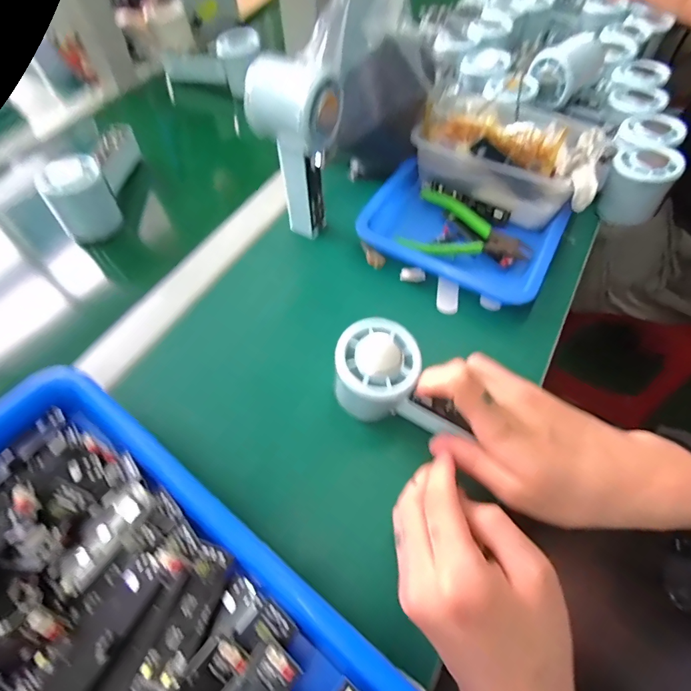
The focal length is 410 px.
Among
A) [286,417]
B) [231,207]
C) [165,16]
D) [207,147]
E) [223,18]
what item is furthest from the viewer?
[231,207]

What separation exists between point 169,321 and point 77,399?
99 millimetres

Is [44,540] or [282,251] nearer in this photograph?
[44,540]

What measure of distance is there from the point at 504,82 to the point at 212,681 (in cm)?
57.6

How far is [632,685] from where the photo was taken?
280 millimetres

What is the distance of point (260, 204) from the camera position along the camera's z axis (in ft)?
1.30

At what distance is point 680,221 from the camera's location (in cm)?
61.1

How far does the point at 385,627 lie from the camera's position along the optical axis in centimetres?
24.7

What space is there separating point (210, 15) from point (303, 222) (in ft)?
1.59

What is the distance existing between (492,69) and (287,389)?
1.468 feet

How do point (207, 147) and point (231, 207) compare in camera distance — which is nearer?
point (207, 147)

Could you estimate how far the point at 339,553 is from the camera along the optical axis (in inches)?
10.78

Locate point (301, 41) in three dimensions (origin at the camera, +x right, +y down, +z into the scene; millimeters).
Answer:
(-42, -291, 387)

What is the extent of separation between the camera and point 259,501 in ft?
0.97

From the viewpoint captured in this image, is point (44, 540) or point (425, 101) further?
point (425, 101)

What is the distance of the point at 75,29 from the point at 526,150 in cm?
59.4

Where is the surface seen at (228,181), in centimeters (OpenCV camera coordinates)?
(-23.6, -33.2, 81.8)

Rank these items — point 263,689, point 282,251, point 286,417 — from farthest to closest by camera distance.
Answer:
1. point 282,251
2. point 286,417
3. point 263,689

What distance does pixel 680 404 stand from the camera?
1.17m

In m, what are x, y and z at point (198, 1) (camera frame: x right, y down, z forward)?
(-0.225, -0.526, 0.619)

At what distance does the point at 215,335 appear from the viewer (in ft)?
1.22

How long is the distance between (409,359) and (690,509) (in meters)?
0.18

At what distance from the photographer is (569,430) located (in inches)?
9.54
